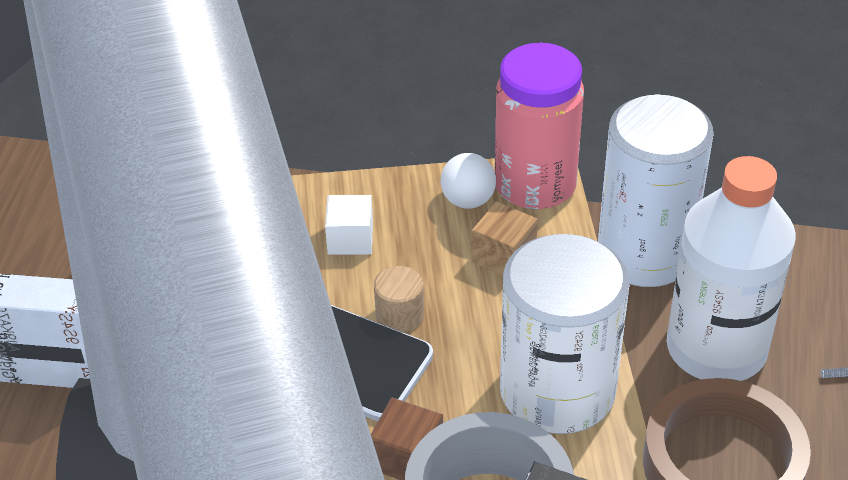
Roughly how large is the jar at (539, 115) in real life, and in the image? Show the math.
Actual size ≈ 11.9 cm
Endpoints: (537, 208), (541, 43)
Size in pixels = √((541 − 537)² + (208 − 43)²) = 165 px
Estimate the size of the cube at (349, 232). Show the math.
Actual size ≈ 4.0 cm
Endpoints: (349, 195), (349, 253)
Size in pixels = 253 − 195 = 58 px
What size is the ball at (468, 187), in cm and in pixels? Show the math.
Actual size ≈ 3.9 cm
Endpoints: (468, 153), (468, 208)
Size in pixels = 208 − 153 = 55 px
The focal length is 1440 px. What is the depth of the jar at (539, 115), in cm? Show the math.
Distance from the camera = focal length × actual size ÷ size in pixels = 1440 × 11.9 ÷ 165 = 103.9 cm
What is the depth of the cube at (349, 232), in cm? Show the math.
Distance from the camera = focal length × actual size ÷ size in pixels = 1440 × 4.0 ÷ 58 = 99.3 cm
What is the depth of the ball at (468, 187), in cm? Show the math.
Distance from the camera = focal length × actual size ÷ size in pixels = 1440 × 3.9 ÷ 55 = 102.1 cm
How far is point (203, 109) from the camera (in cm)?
44.7
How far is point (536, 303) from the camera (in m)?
0.83
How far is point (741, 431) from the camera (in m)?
0.90
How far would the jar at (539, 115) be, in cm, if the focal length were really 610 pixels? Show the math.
Distance from the camera = focal length × actual size ÷ size in pixels = 610 × 11.9 ÷ 165 = 44.0 cm
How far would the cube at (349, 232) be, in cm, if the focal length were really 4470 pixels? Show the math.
Distance from the camera = focal length × actual size ÷ size in pixels = 4470 × 4.0 ÷ 58 = 308.3 cm
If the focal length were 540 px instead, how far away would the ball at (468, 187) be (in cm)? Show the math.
Distance from the camera = focal length × actual size ÷ size in pixels = 540 × 3.9 ÷ 55 = 38.3 cm
